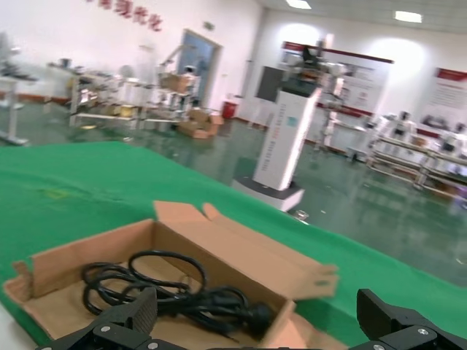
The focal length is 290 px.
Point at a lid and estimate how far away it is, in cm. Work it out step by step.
Pixel: (289, 273)
Edge pixels: (155, 205), (332, 293)
Span in the image = √((332 - 155)² + (293 - 205)²) = 198 px
Real span ≈ 30.6 cm
Depth = focal length × real span / span in the image = 290 × 30.6 / 198 = 44.8 cm
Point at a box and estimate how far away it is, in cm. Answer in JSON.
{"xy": [241, 258], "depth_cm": 44.8}
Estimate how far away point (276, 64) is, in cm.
648.5
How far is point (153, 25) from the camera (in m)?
4.941
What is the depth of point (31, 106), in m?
4.277
